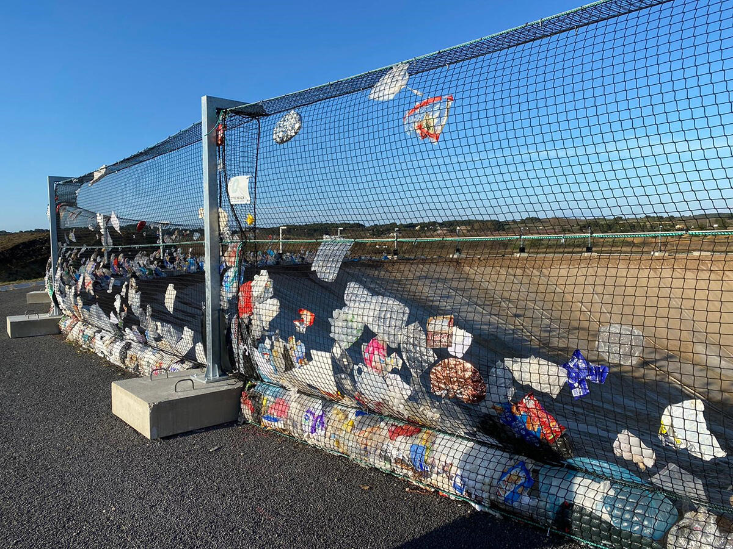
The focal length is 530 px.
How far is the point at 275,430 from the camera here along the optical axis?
424cm

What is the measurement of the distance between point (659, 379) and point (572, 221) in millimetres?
3636

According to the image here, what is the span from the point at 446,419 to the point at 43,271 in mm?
31931

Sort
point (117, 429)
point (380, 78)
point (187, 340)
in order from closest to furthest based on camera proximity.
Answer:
point (380, 78), point (117, 429), point (187, 340)

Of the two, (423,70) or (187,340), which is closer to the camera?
(423,70)

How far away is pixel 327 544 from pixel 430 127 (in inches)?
93.7

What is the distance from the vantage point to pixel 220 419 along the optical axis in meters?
4.48

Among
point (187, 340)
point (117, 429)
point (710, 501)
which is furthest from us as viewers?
point (187, 340)

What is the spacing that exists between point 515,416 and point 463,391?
319 mm

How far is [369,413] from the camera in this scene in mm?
3729

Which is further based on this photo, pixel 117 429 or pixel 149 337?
pixel 149 337

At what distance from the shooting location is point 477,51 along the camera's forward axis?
3.15m

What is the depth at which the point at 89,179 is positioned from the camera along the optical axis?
8609 mm

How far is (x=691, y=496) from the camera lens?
8.02 ft

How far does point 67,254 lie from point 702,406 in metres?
9.71

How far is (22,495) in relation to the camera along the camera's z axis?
3252 mm

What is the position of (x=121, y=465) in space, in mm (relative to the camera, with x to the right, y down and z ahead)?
(-1701, 1324, 3699)

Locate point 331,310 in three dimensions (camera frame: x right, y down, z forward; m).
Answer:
(-0.25, 0.26, 3.79)

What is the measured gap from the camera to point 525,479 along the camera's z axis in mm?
2848

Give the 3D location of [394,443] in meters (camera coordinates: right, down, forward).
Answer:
(0.18, 1.09, 3.43)

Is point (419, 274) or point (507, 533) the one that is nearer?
point (507, 533)

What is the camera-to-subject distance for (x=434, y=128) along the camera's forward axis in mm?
3191

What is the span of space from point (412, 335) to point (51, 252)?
910cm
